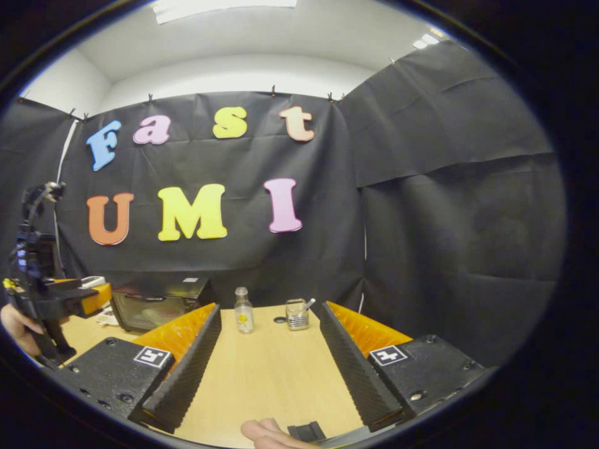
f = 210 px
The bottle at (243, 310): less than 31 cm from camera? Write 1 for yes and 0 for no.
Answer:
0
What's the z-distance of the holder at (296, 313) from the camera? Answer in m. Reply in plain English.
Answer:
The z-distance from the camera to the holder at (296, 313) is 0.659 m.
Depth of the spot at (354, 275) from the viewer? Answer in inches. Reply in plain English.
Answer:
The spot at (354, 275) is at a depth of 43.3 in.
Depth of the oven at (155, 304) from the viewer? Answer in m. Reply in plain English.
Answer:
The oven at (155, 304) lies at roughly 0.466 m from the camera.
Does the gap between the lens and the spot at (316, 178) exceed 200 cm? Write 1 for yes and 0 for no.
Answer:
0
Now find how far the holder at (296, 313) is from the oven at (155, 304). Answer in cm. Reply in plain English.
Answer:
The distance from the oven at (155, 304) to the holder at (296, 313) is 49.4 cm.
